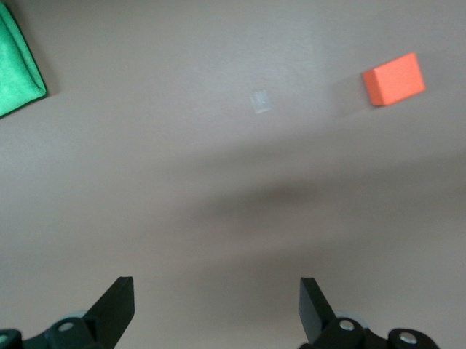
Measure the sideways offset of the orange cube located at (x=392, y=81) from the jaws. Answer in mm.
right by 206 millimeters
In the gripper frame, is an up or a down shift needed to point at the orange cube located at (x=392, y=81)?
up
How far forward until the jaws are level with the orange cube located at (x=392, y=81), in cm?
approx. 20.2 centimeters
